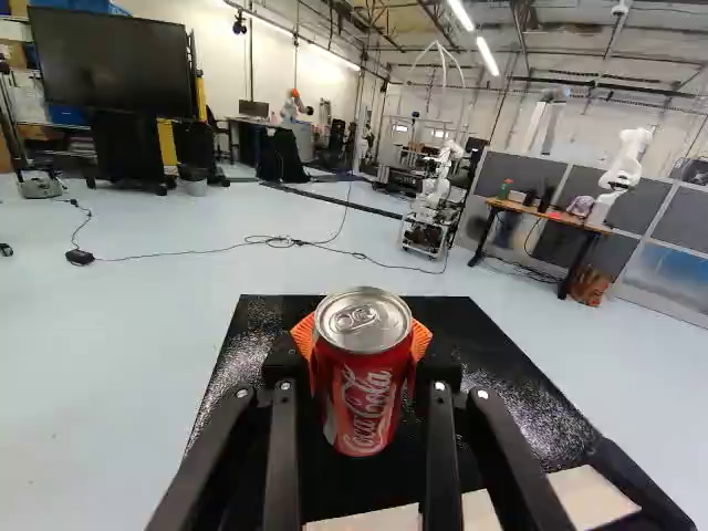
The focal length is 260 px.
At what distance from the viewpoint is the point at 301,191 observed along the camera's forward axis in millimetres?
4810

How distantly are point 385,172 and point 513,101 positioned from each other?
12.184 ft

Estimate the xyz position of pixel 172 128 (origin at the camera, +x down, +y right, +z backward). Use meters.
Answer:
(-2.213, -2.860, -3.858)

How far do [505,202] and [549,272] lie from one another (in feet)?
3.365

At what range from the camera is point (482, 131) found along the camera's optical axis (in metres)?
6.694

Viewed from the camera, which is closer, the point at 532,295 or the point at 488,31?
the point at 532,295

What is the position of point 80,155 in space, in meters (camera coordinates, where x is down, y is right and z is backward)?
(-1.797, -4.163, -3.719)

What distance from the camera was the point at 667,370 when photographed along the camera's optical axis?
180.6cm

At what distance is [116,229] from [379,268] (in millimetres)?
2427

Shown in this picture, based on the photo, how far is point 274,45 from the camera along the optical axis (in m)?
5.939

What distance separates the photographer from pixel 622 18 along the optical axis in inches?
182.39

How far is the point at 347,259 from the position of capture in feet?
8.461

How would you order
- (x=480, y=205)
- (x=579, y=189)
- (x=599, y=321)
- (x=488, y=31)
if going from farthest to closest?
(x=488, y=31) > (x=480, y=205) > (x=579, y=189) > (x=599, y=321)

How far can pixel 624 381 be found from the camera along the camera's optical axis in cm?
165.4

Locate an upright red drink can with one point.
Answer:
[364, 382]

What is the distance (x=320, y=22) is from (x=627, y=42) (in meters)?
6.744

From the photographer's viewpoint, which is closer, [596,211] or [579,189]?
[596,211]

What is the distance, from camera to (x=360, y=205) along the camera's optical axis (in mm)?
4604
